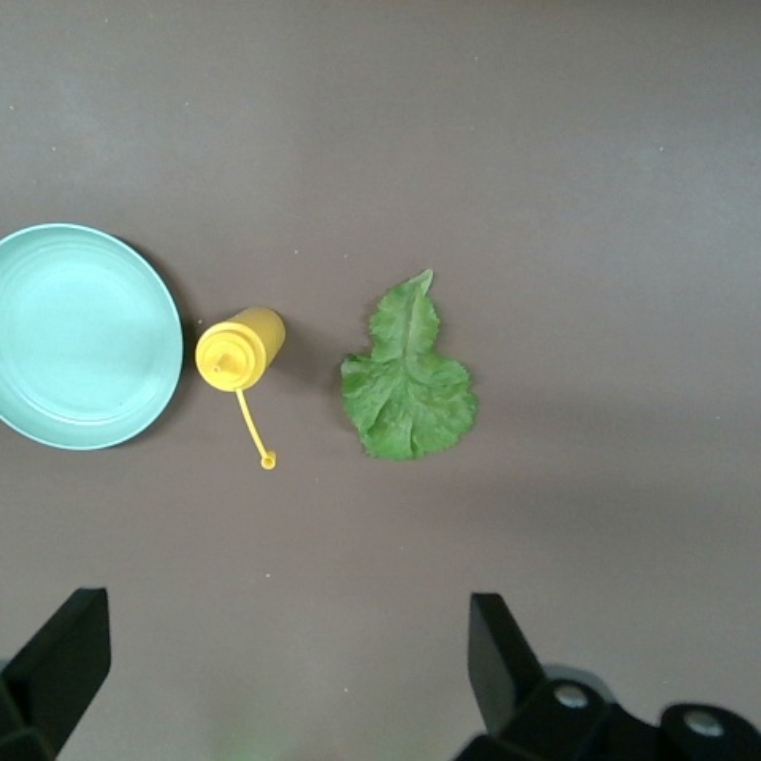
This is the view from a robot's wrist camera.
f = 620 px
Question: If the yellow squeeze bottle near x=233, y=352 had been mistakenly moved to exactly where the leaf is, which way would it need to go back in the image, right or left?
Answer: Left.

Question: After a 180-degree roll of the camera about its lens axis, is the yellow squeeze bottle near x=233, y=352 pictured to the left or right of the leaf?
Answer: Right.

